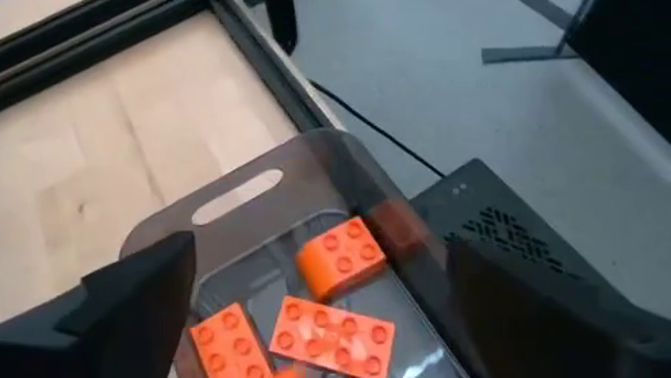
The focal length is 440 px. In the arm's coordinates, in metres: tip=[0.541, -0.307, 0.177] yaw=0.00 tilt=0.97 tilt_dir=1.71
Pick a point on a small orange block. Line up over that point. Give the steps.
Small orange block: pixel (336, 339)
Going straight down, the gripper lands at: (362, 362)
Error right in the picture: about -0.012 m
Error up in the picture: about 0.012 m
Picture right, in the arm's axes = (cos(yaw), sin(yaw)) = (cos(0.00), sin(0.00)) = (1.000, 0.000)
Picture up, in the arm's axes = (-sin(yaw), cos(yaw)) = (0.000, 1.000)
Move = error right * picture right + error up * picture up = -0.012 * (1.000, 0.000) + 0.012 * (0.000, 1.000) = (-0.012, 0.012) m
Target = tip + move = (0.541, -0.307) + (-0.012, 0.012) = (0.529, -0.295) m
Length of the move = sqrt((-0.012)^2 + 0.012^2) = 0.017 m
Lined up before moving (within 0.02 m)? 0.017 < 0.02, so yes
